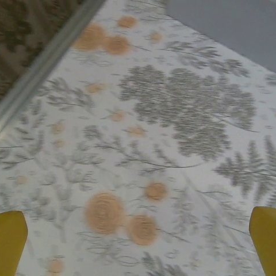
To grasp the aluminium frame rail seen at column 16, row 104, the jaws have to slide left.
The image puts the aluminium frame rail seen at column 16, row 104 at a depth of 0.280 m.
